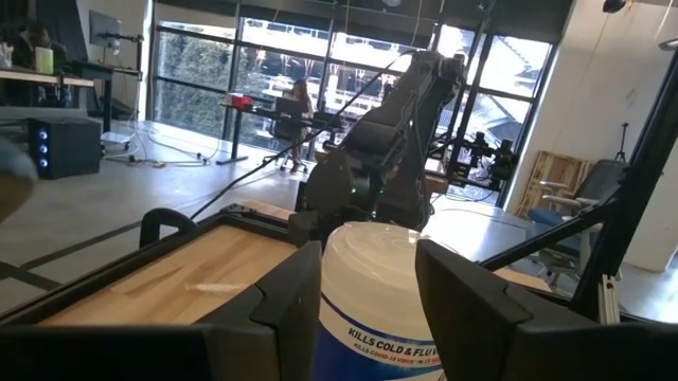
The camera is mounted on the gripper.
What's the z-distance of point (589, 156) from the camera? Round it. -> 383 centimeters
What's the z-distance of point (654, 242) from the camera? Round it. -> 355 centimeters
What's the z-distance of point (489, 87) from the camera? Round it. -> 410 centimeters
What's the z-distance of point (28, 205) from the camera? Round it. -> 244 centimeters
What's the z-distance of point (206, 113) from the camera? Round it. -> 492 centimeters
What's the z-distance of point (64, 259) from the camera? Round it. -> 192 centimeters
